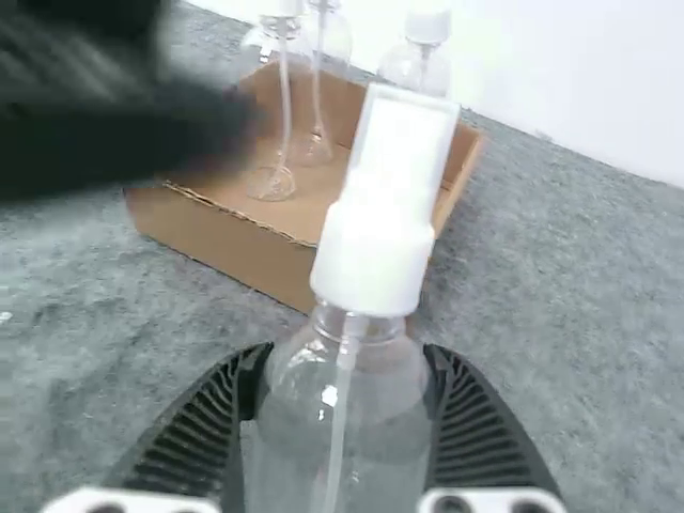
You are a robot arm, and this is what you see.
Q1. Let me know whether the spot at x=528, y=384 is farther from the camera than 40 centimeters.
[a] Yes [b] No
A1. [b]

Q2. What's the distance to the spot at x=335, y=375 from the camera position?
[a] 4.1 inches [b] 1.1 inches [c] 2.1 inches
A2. [a]

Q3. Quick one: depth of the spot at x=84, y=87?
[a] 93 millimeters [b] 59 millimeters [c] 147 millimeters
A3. [a]

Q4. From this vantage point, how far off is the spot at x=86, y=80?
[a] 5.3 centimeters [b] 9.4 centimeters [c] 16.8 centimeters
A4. [b]

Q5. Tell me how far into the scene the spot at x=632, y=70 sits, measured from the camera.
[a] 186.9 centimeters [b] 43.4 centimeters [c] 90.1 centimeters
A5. [b]

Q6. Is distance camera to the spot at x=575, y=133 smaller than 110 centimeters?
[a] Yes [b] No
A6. [a]

